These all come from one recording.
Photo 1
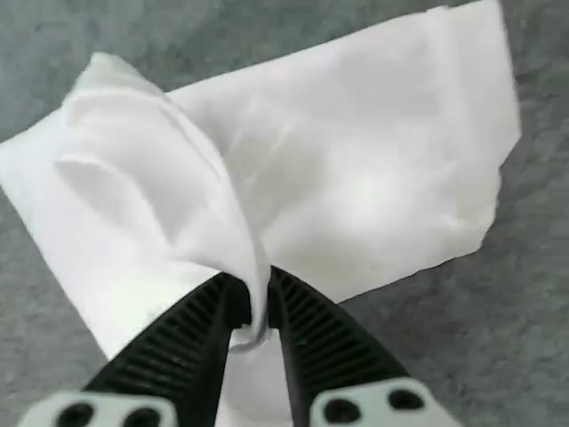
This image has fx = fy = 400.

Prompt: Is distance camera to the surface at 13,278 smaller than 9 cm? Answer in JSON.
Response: {"estimate": false}

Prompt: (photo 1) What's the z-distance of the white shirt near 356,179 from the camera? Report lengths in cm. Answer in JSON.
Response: {"estimate_cm": 17.9}

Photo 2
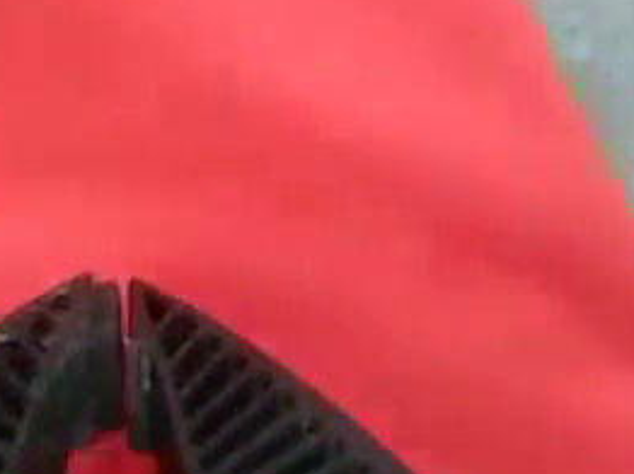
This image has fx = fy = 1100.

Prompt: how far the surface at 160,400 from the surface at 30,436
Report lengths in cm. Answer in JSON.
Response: {"estimate_cm": 1.6}

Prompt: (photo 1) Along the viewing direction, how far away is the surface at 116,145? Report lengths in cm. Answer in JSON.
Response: {"estimate_cm": 14.8}

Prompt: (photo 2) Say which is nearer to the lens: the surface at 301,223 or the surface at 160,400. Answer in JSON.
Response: {"estimate": "surface at 160,400"}

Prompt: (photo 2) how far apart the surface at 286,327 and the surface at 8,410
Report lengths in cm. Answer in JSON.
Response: {"estimate_cm": 5.3}

